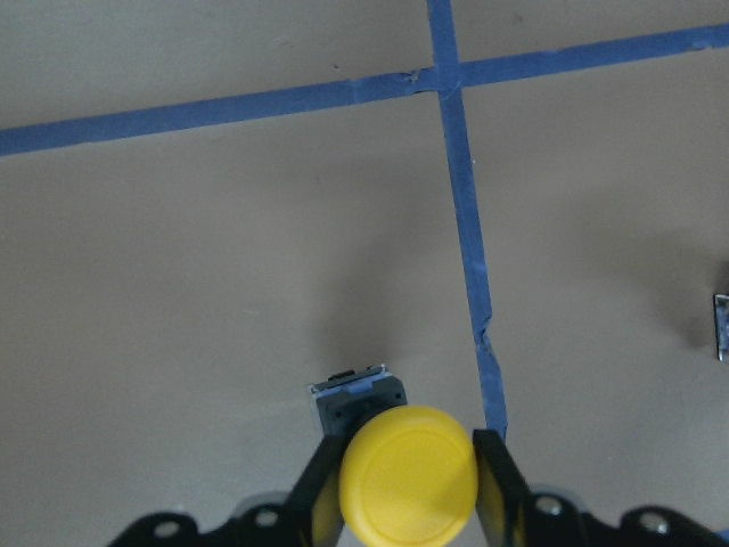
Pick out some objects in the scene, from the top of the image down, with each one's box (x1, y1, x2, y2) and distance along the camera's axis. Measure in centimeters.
- blue tape: [428, 0, 508, 438]; 22.0 cm
- blue tape: [461, 24, 729, 87]; 22.7 cm
- blue tape: [0, 68, 436, 156]; 21.6 cm

